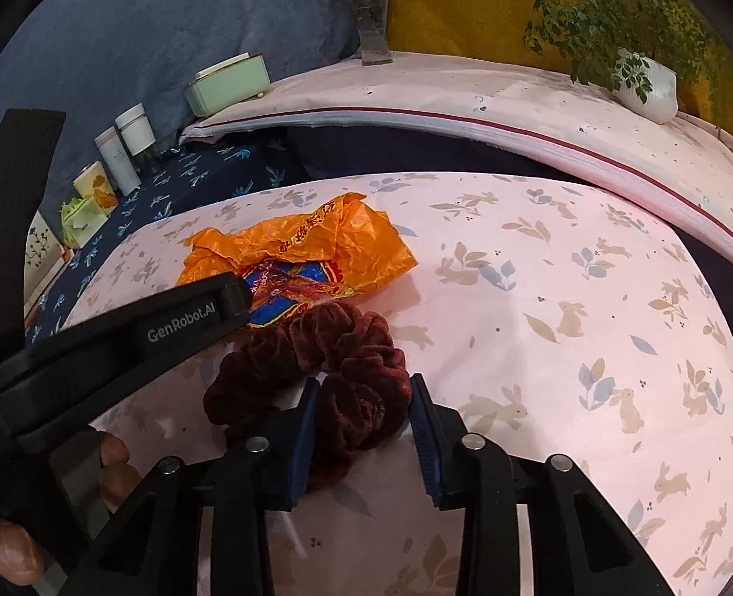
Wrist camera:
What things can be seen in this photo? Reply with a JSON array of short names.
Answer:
["black gripper", "dark red scrunchie", "orange wrapper", "pink patterned cloth", "green container", "potted plant", "white-topped containers", "fingers"]
how far away is the spot at pixel (272,371) from the camera in this shot
(Unit: m) A rough figure will do.
Answer:
Approx. 0.12m.
Estimate the distance between the camera and the dark red velvet scrunchie at pixel (325,365). (Unit: m) A rough figure will do.
Answer:
Approx. 0.12m.
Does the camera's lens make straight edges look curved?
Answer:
Yes, noticeably curved
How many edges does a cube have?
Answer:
12
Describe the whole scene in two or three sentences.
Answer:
A black gripper is closing around a dark red velvet scrunchie on a pale pink surface printed with rabbits and leaves. A crumpled orange wrapper lies just behind it. In the background are a plant in a white pot, a light green container and a few other items against blue and yellow backdrops.
